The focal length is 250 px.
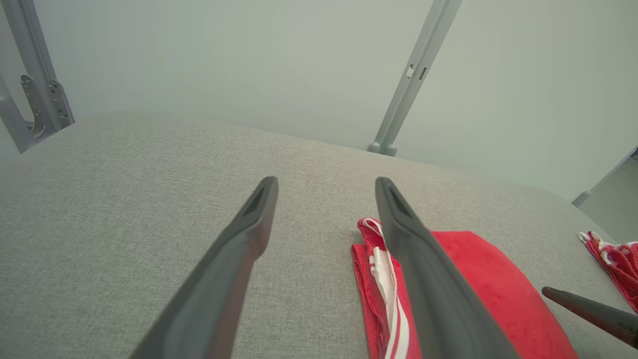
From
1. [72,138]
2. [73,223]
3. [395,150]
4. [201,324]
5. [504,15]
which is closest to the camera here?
[201,324]

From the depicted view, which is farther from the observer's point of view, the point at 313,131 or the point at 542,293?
the point at 313,131

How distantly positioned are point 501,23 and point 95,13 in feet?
3.127

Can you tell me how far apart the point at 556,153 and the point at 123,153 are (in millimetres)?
1247

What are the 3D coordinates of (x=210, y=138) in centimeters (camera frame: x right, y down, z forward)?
(-17.1, -5.4, 38.0)

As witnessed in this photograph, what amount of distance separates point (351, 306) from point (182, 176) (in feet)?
0.803

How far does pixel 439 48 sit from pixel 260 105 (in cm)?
49.9

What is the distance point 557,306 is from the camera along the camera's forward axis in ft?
0.907

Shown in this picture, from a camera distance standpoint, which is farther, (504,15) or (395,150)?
(395,150)

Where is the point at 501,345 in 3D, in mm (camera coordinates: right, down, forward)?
(39, 37, 51)

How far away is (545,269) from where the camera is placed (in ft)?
1.076

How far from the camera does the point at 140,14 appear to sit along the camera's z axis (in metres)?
0.517

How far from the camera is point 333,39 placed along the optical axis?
59.1 cm

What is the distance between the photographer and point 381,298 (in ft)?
0.721

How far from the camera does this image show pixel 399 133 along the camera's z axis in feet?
2.582

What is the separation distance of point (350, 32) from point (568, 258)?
0.609m

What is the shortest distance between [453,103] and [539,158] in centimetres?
45.6

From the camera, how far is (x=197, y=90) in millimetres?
647

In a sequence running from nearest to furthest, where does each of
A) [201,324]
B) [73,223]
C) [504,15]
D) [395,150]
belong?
1. [201,324]
2. [73,223]
3. [504,15]
4. [395,150]

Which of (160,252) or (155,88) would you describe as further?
(155,88)

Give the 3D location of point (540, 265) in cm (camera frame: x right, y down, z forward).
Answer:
(31.2, 13.0, 33.5)

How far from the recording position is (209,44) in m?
0.574

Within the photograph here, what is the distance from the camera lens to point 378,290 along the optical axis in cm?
22.6
